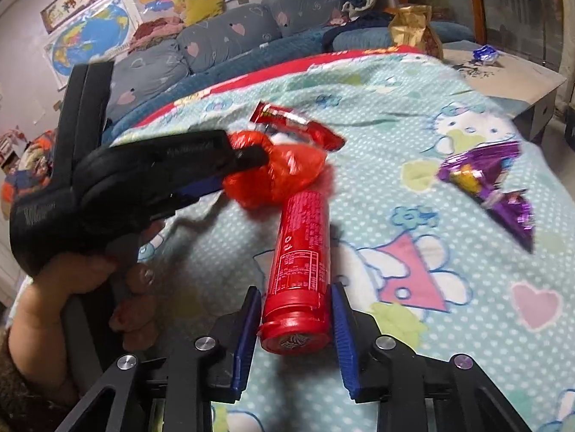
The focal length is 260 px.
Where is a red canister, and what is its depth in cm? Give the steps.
Pixel: (300, 255)
Opposite edges: (269, 272), (329, 271)
Size in pixels = √((329 − 269)² + (272 − 271)²) = 60 px
True size ≈ 2.8 cm
Depth = focal length × true size ÷ size in pixels = 260 × 2.8 ÷ 60 = 12.1 cm
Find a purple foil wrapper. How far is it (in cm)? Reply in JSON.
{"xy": [492, 178], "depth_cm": 12.6}
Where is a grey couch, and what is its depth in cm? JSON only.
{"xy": [223, 50], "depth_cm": 199.3}
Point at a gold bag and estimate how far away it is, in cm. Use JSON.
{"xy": [411, 28], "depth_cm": 65.3}
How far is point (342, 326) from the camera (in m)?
0.089
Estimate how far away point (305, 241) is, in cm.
13.3
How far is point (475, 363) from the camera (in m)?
0.061
